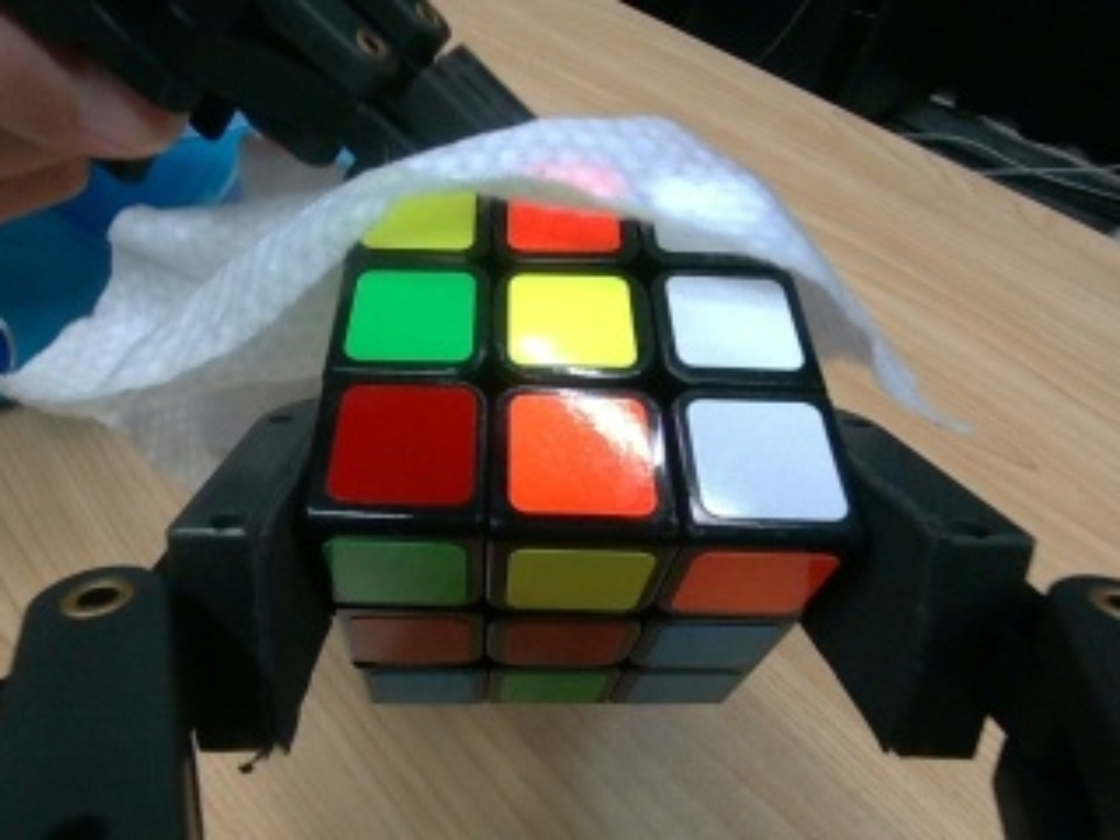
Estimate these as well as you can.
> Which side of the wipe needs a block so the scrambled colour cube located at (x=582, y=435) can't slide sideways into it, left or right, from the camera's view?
right
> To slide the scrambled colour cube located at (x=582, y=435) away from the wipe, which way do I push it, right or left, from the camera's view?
right
